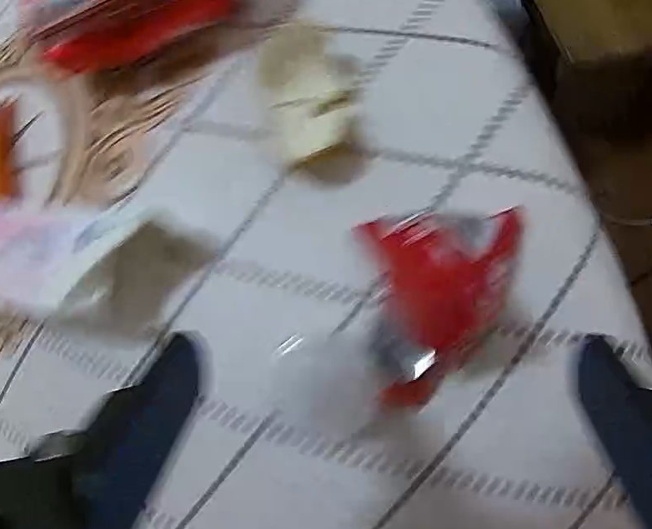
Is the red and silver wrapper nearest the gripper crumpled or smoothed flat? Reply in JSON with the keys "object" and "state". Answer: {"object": "red and silver wrapper", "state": "crumpled"}
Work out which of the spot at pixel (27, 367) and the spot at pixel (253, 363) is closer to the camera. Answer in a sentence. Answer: The nearer to the camera, of the spot at pixel (27, 367) and the spot at pixel (253, 363), is the spot at pixel (253, 363).
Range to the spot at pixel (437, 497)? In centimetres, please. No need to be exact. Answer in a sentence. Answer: The camera's distance to the spot at pixel (437, 497) comes out to 16 centimetres.
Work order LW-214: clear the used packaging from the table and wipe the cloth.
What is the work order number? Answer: LW-214
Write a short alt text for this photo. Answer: Blurry view between two dark gripper fingers of wrappers and packets scattered on a white cloth with a grey criss-cross pattern.
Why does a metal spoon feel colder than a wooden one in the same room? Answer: Metal conducts heat away from your hand faster than wood does, so it feels colder even at the same temperature.
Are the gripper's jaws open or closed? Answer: They are open.
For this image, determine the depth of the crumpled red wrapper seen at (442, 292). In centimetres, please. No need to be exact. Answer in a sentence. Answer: The depth at the crumpled red wrapper seen at (442, 292) is 14 centimetres.
